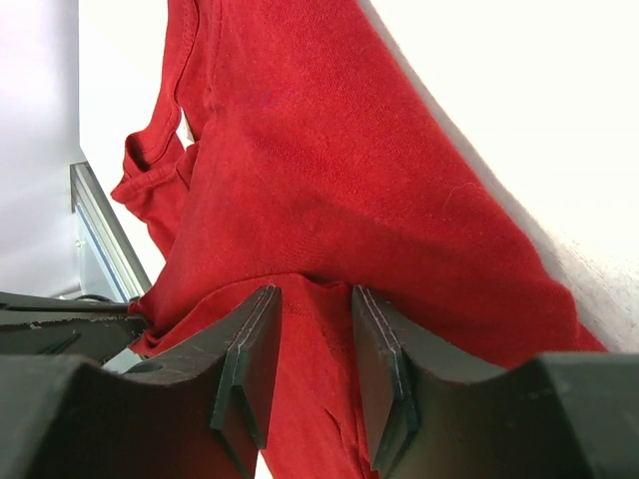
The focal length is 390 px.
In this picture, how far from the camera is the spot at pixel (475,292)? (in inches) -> 4.5 inches from the camera.
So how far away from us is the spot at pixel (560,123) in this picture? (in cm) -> I'd say 9.7 centimeters.
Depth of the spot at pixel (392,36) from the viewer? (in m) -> It's 0.124 meters away.
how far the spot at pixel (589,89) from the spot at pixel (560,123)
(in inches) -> They're about 0.4 inches apart.
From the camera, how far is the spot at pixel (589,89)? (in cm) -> The spot at pixel (589,89) sits about 9.1 centimeters away.
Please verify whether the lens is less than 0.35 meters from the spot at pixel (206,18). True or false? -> true
